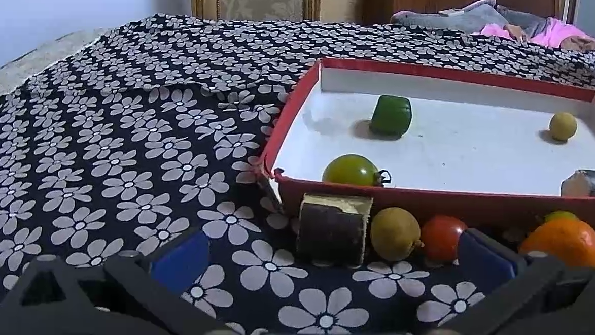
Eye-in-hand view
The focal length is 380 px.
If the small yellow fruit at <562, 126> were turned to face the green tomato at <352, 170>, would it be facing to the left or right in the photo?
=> left
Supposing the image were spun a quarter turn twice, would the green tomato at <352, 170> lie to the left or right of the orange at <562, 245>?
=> right
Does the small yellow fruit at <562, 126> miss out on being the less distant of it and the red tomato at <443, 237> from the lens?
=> yes
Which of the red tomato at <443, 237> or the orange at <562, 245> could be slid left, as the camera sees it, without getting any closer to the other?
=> the red tomato
